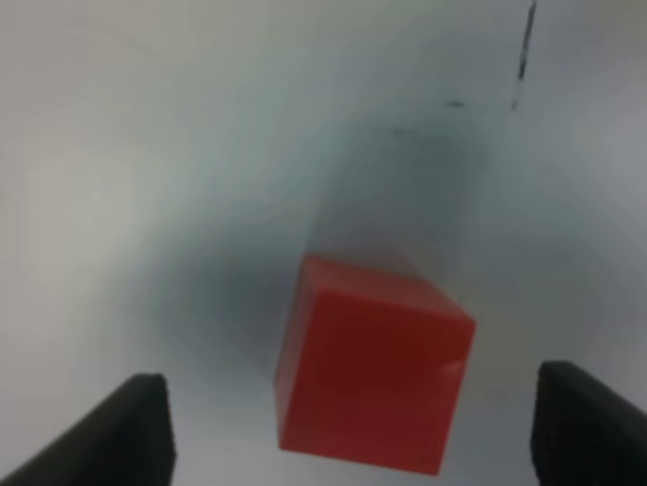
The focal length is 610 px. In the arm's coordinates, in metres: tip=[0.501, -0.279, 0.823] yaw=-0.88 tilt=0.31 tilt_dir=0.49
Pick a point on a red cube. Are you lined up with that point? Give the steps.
Red cube: at (374, 380)
Spot straight below the gripper: (326, 365)
Gap right in the picture: about 0.011 m
Gap up in the picture: about -0.004 m
Picture right, in the arm's axes = (cos(yaw), sin(yaw)) = (cos(-0.88), sin(-0.88)) = (0.637, -0.771)
Picture up, in the arm's axes = (-sin(yaw), cos(yaw)) = (0.771, 0.637)
Move = gap right * picture right + gap up * picture up = 0.011 * (0.637, -0.771) + (-0.004) * (0.771, 0.637) = (0.004, -0.011) m
Goal = tip + move = (0.501, -0.279) + (0.004, -0.011) = (0.505, -0.290) m
Length of the move = sqrt(0.004^2 + (-0.011)^2) = 0.012 m
Lined up (within 0.02 m)? 0.012 < 0.02, so yes
